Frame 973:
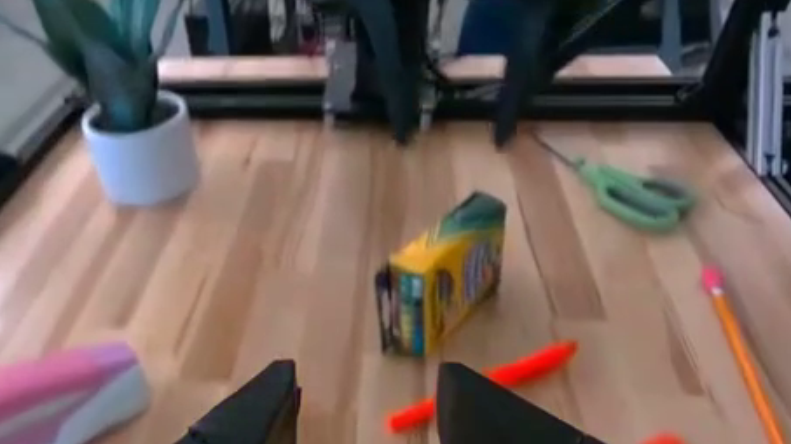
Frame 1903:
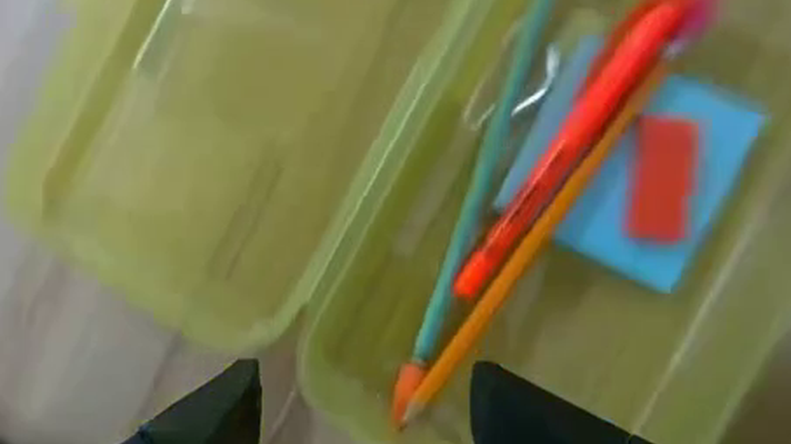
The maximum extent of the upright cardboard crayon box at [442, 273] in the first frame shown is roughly 0.126 meters.
